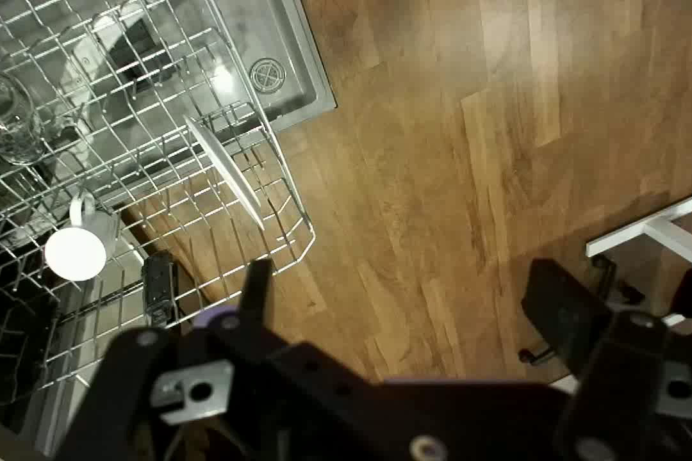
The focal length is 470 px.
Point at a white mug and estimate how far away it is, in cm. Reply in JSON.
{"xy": [79, 248], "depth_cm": 67.4}
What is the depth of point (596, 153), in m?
1.749
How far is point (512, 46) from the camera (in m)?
1.438
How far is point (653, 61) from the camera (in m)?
1.597
